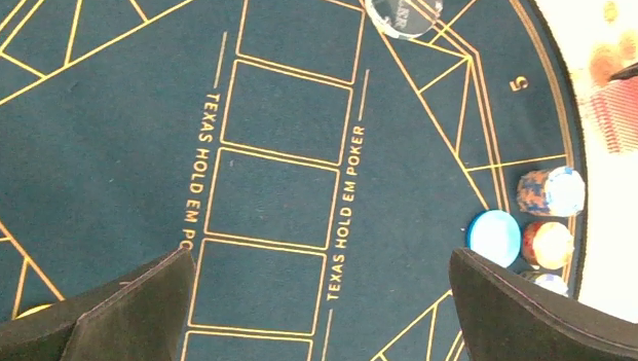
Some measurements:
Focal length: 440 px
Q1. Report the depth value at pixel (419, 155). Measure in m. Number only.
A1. 0.351

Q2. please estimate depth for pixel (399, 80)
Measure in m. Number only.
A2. 0.350

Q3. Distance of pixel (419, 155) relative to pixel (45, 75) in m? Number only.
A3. 0.264

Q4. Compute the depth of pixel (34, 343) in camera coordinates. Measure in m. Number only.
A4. 0.069

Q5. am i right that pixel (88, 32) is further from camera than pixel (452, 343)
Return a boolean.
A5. false

